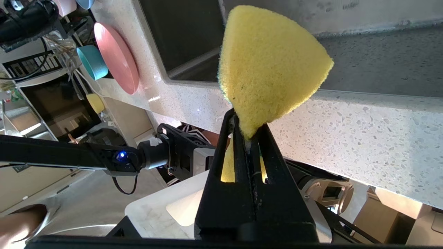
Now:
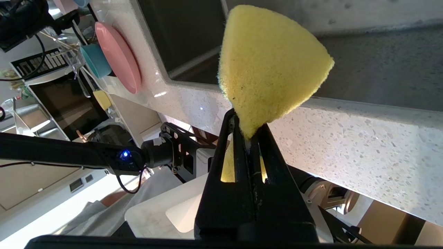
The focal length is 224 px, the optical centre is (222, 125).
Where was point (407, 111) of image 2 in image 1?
[401, 98]
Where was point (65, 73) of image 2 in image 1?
[59, 75]
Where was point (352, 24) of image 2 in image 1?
[345, 26]
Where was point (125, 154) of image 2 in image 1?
[122, 155]
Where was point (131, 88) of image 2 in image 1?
[128, 88]
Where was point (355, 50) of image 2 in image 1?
[349, 49]
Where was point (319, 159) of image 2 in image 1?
[319, 149]
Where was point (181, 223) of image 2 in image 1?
[182, 217]
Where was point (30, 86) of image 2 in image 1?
[21, 88]
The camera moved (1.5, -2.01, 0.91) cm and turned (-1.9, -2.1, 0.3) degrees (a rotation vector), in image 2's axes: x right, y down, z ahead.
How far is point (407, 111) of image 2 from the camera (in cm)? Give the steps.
In image 1: (401, 98)
Lens distortion: small
Without the rotation = (401, 98) rotated by (1.9, 2.1, -0.3) degrees = (416, 88)
Parallax in y = 88 − 111 = -23 px
Pixels from centre = 88 − 125 = -37 px
Depth = (focal length × move down − pixels from centre × move ahead) / parallax = (224 × (-2.01) − (-37) × 0.91) / (-23) = (-450.24 − (-33.67)) / (-23) = -416.57 / (-23) = 18.1 cm
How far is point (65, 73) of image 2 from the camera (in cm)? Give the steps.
In image 1: (59, 75)
Lens distortion: small
Without the rotation = (59, 75) rotated by (1.9, 2.1, -0.3) degrees = (70, 69)
Parallax in x = 70 − 65 = 5 px, too small to triangulate
Estimated depth ≈ 127.2 cm
